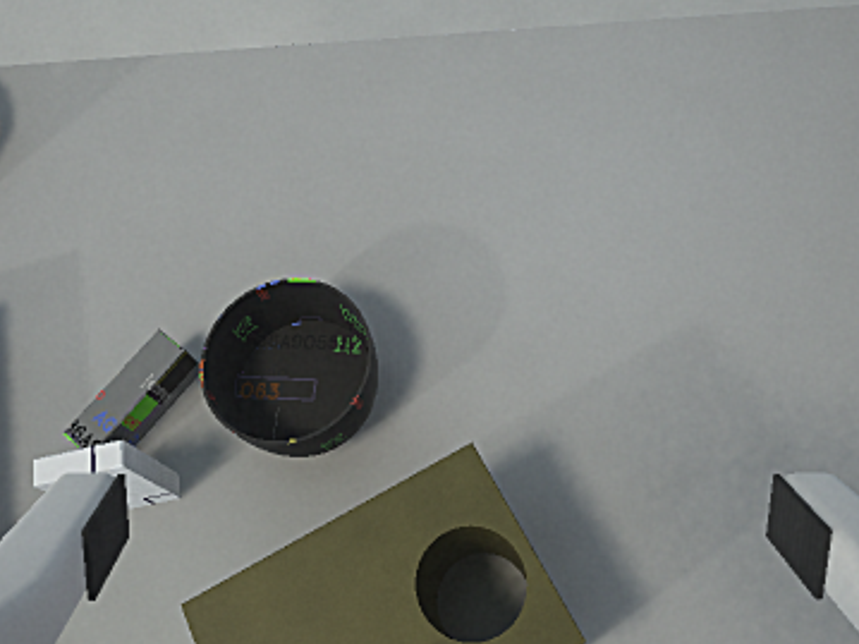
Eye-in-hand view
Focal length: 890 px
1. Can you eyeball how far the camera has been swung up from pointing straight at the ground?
about 24 deg
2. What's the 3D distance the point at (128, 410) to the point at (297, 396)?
about 80 mm
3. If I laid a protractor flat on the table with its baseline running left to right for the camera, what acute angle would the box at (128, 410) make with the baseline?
about 51 deg
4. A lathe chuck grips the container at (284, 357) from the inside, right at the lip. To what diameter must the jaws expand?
about 77 mm
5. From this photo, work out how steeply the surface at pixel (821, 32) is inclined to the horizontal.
about 0 deg
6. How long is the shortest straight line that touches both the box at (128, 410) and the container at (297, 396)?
about 15 mm
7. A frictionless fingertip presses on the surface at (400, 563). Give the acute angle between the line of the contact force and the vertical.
about 0 deg
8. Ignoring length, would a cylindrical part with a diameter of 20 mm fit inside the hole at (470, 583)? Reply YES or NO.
YES
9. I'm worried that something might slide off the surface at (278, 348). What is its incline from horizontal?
about 1 deg
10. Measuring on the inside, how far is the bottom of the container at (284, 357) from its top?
about 38 mm
